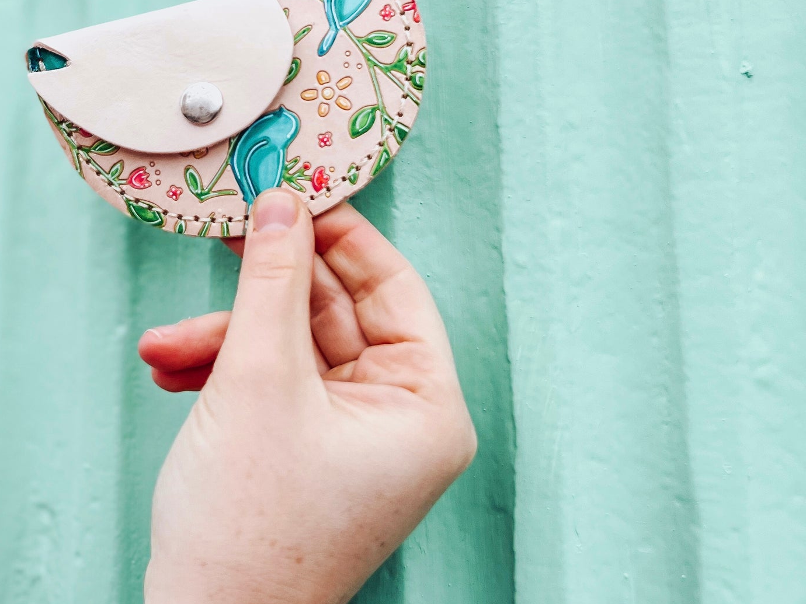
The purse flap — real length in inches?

2.9 in.

